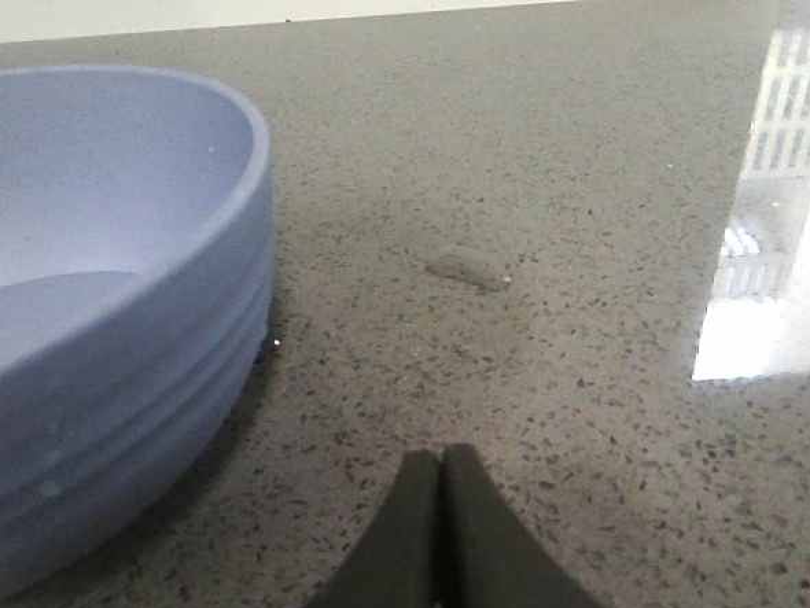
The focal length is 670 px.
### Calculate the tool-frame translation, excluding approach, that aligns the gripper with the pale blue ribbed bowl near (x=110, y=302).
4.8 centimeters left; 3.9 centimeters up

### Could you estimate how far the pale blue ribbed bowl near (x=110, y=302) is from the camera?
9.5 centimeters

